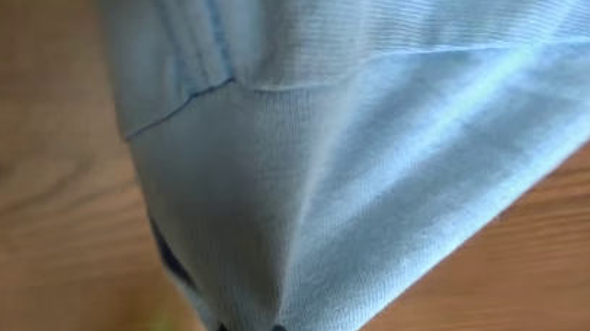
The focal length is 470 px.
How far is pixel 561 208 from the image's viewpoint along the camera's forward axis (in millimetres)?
260

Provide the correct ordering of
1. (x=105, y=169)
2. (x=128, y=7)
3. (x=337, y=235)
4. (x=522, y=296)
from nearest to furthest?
1. (x=128, y=7)
2. (x=105, y=169)
3. (x=337, y=235)
4. (x=522, y=296)

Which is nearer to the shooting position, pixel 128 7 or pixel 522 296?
pixel 128 7

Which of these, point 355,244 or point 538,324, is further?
point 538,324

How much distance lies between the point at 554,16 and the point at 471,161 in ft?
0.211

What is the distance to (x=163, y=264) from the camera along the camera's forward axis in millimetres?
218

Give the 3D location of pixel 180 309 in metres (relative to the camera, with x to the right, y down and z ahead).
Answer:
(-0.063, 0.079, 0.253)

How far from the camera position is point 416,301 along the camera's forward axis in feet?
0.971

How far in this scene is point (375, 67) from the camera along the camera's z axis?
17.5 centimetres

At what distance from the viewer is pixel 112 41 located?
147mm

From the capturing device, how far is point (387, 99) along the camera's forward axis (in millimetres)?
184

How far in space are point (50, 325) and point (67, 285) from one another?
1.51 inches

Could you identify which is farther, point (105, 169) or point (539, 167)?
point (539, 167)

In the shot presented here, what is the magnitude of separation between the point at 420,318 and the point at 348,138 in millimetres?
178

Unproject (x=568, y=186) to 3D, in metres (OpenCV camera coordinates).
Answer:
(0.137, 0.011, 0.248)

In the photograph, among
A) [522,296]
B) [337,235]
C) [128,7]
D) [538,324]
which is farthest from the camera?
[538,324]

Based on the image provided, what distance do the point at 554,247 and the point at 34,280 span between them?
0.284m

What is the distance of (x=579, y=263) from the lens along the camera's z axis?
0.303 m

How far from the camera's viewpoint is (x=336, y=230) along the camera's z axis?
204mm

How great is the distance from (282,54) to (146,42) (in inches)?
1.76

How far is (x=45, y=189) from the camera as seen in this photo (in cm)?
18.0

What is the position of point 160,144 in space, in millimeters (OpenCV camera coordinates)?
(-49, -8, 168)
